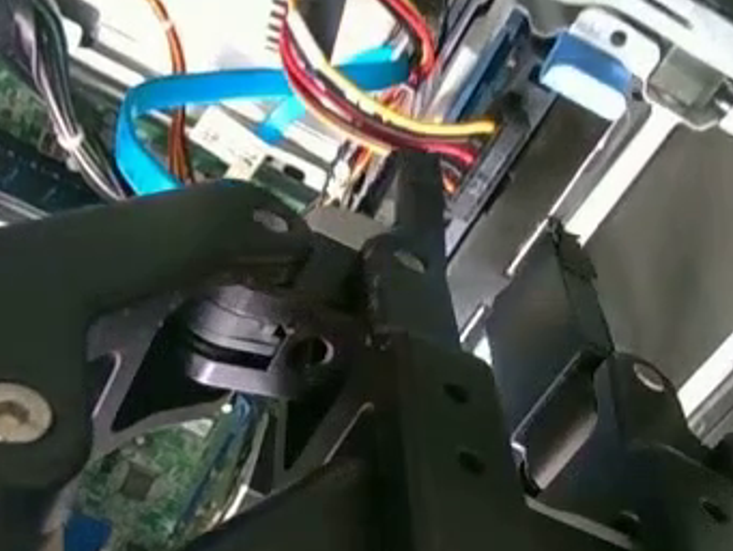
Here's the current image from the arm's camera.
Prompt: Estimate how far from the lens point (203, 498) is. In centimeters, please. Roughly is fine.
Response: 43

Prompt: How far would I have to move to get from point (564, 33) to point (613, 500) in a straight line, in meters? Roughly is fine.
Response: 0.10

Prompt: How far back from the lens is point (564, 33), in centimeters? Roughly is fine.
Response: 16

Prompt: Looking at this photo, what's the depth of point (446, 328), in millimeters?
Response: 106

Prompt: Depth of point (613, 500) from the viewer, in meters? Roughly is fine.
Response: 0.10

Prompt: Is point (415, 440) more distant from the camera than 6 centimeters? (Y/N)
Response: Y

